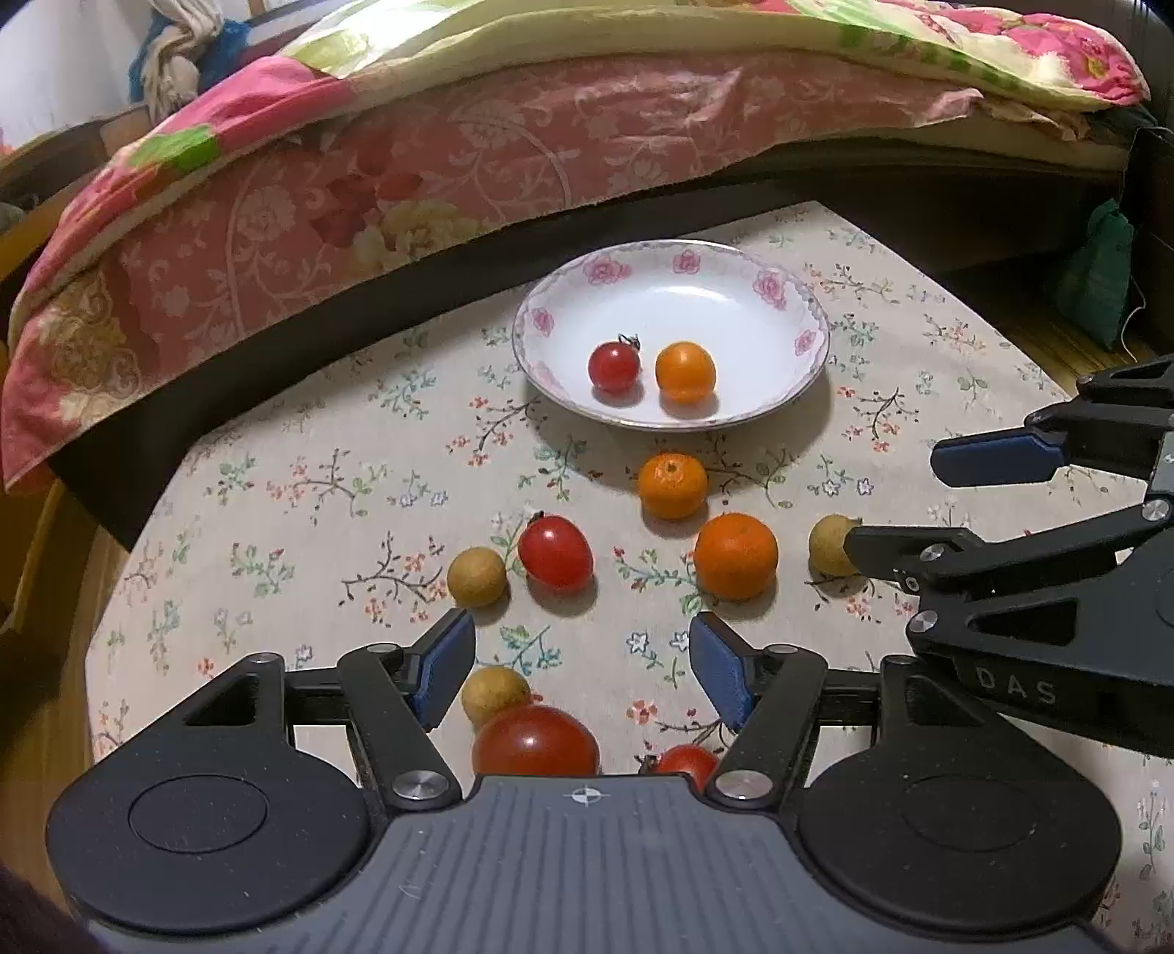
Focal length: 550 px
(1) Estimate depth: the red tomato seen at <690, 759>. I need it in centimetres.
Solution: 17.0 centimetres.
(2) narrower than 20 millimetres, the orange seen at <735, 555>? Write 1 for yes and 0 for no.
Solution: 0
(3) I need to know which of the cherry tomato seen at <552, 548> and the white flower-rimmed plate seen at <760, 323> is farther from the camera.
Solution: The white flower-rimmed plate.
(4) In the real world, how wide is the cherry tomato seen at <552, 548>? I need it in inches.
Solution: 1.4 inches.
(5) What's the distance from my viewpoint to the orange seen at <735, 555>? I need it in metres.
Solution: 0.215 metres.
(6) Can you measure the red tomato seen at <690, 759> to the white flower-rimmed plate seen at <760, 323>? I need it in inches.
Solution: 10.4 inches.
